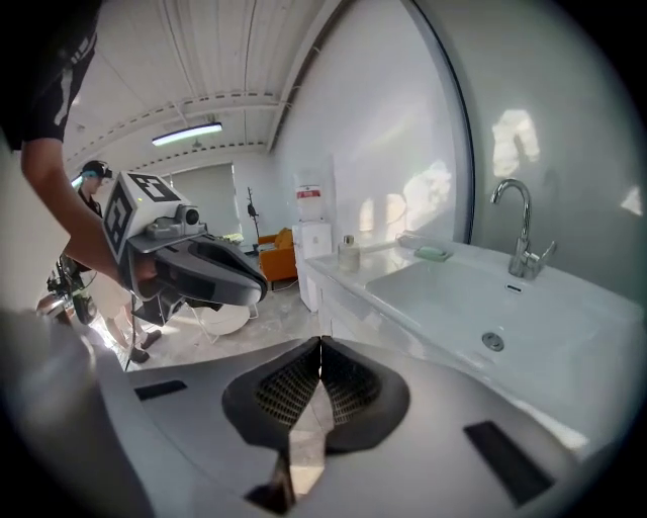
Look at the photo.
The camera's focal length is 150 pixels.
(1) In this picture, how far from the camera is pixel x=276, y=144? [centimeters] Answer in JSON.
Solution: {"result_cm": 282.2}
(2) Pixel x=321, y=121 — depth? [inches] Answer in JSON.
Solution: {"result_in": 43.2}
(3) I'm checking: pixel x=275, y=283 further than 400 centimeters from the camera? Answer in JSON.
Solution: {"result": false}
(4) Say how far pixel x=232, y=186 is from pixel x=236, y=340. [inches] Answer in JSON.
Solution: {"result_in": 144.5}
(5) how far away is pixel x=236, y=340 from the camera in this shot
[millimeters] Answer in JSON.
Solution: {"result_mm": 1073}
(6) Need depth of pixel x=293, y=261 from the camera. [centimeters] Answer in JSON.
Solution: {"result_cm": 191.0}
